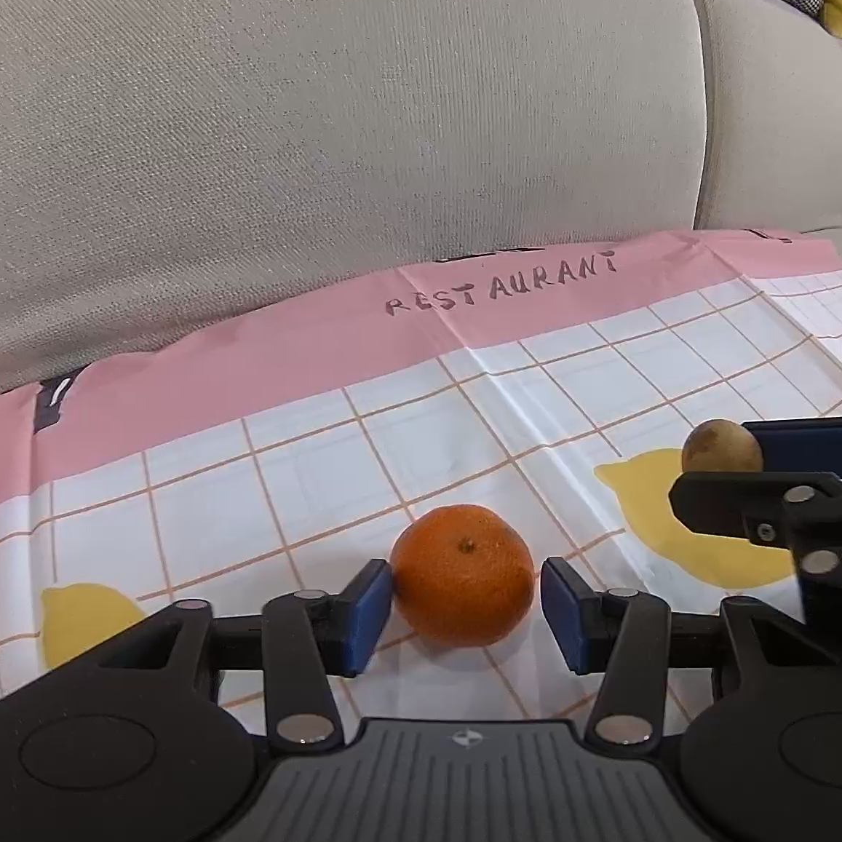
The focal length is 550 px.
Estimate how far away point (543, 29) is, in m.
0.303
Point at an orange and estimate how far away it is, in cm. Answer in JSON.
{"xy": [461, 568], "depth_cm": 15.6}
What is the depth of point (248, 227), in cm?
28.7
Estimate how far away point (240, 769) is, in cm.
5.1
